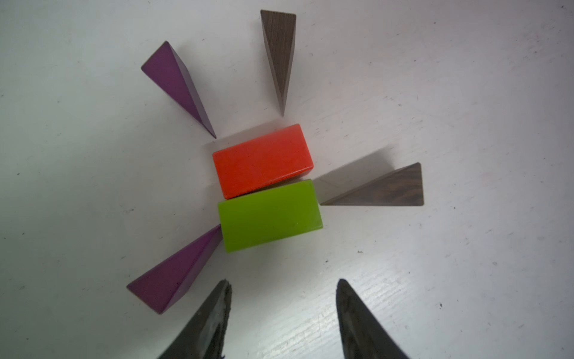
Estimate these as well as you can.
1. How would the gripper need to translate, in its own coordinates, for its tips to touch the green block near (268, 214), in cm?
0.9 cm left, 1.4 cm up, 3.7 cm forward
2. Tell me the gap between the fingertips and the red block near (262, 161).
[1] 6.9 cm
[2] 3.6 cm
1
